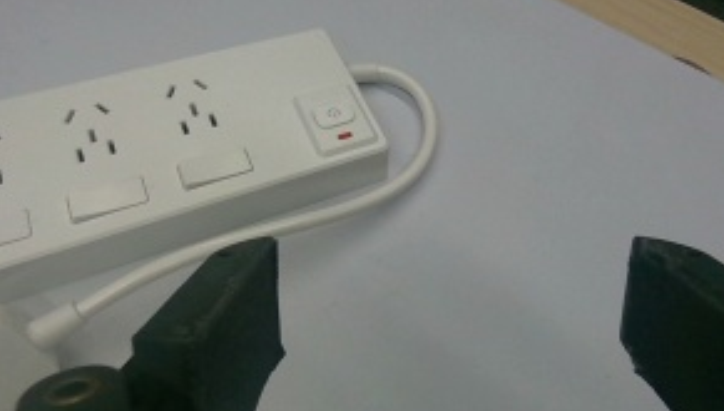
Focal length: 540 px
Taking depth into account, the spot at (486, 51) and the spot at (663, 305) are 0.259 metres apart.
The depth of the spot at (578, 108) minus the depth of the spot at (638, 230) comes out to 0.043 metres.
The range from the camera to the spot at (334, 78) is 0.270 metres.
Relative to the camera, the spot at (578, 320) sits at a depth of 0.227 metres.
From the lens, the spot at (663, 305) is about 0.084 metres away.
